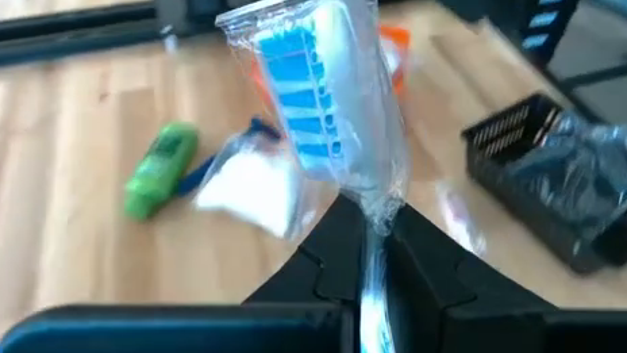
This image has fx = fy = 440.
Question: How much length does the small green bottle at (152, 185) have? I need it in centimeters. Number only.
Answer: 9.9

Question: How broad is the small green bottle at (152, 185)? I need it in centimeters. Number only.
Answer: 3.6

